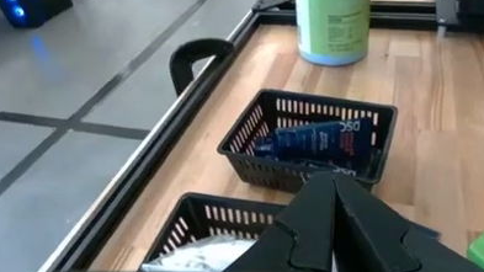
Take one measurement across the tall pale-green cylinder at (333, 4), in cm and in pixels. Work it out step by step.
Actual size ≈ 9.8 cm
Opposite edges: (297, 4), (368, 4)
Apparent size = 368 - 297 = 71 px
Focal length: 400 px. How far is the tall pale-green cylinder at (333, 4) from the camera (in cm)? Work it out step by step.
Distance = focal length * actual size / apparent size = 400 * 9.8 / 71 = 55.2 cm
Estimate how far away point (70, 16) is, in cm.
327.7
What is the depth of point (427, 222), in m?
0.359
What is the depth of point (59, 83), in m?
2.417
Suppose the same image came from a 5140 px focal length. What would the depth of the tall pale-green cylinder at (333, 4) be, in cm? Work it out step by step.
Distance = focal length * actual size / apparent size = 5140 * 9.8 / 71 = 709.5 cm
